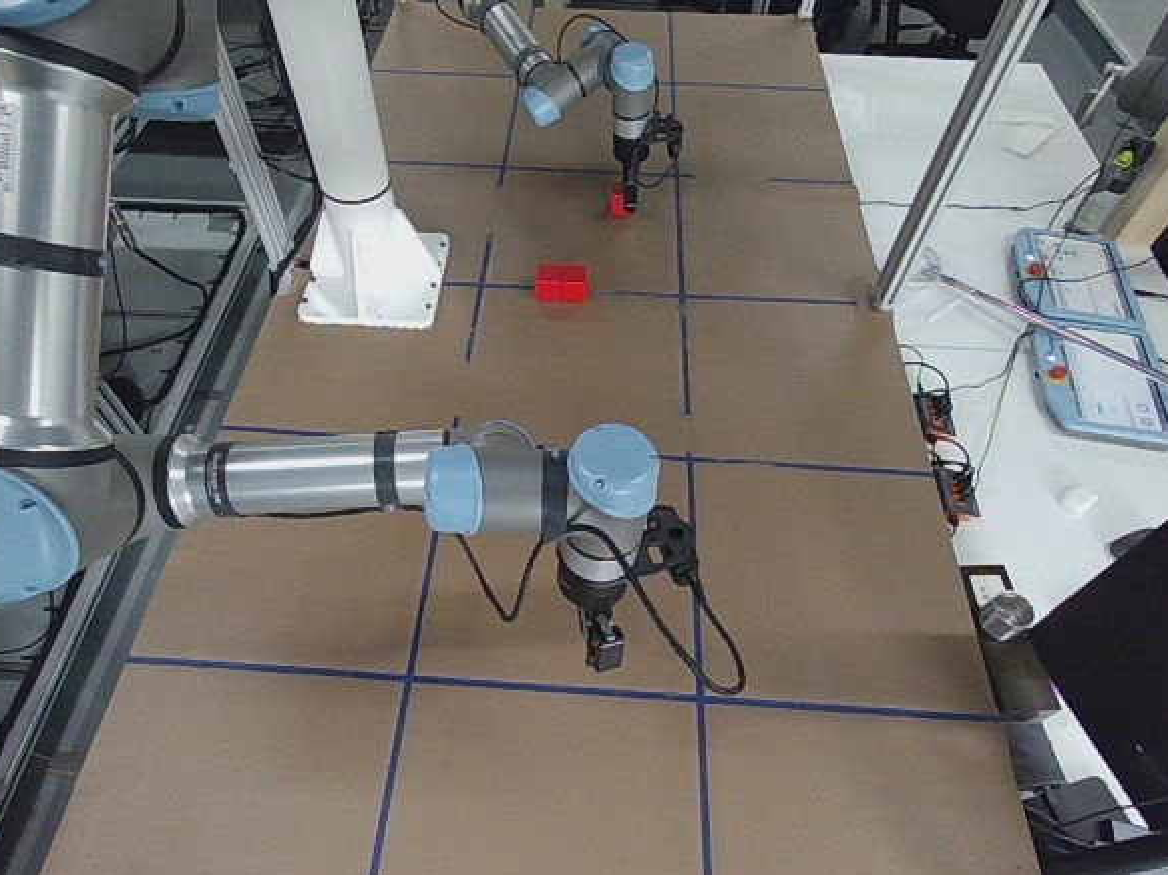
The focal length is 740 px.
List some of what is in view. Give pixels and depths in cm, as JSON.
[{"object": "metal cup", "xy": [1006, 614], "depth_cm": 108.9}, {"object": "aluminium frame post", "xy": [1012, 33], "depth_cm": 101.9}, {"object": "black laptop", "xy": [1122, 652], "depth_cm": 85.6}]
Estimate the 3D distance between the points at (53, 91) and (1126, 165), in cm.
197.3
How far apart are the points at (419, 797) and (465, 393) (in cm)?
67.1
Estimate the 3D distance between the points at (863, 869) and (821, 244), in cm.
118.4
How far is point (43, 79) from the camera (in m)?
0.523
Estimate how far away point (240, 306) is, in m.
2.608
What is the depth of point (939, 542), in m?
1.148
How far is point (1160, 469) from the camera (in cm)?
135.5
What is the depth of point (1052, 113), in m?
2.044
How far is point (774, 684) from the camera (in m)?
1.018
